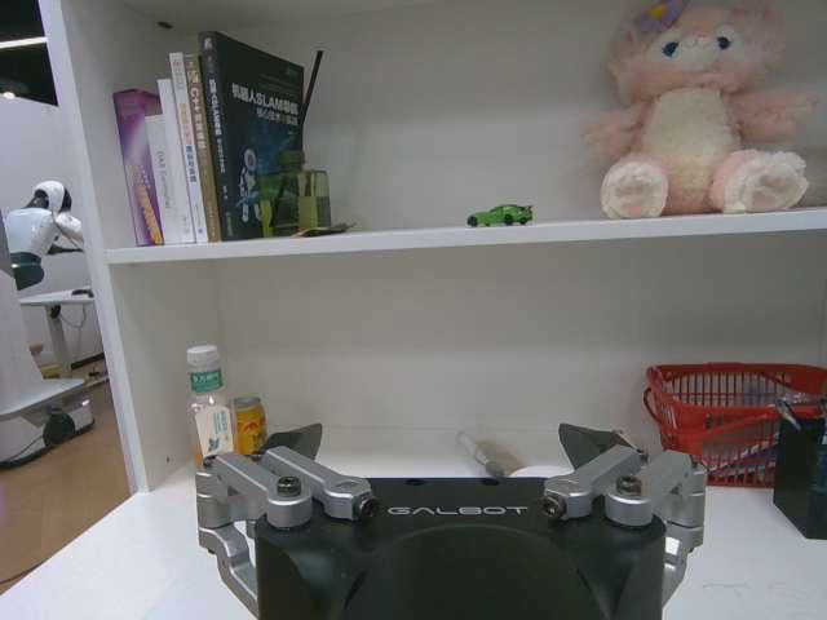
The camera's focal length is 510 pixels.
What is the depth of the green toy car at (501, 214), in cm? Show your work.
Real size ≈ 7.9 cm
Edge pixels: (468, 217), (532, 213)
Size in the image = √((532 − 468)² + (217 − 213)²) = 64 px
Distance = focal length × real size / size in the image = 510 × 7.9 / 64 = 63.0 cm
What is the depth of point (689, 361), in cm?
77.5
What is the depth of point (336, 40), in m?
0.77
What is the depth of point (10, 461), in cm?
244.7
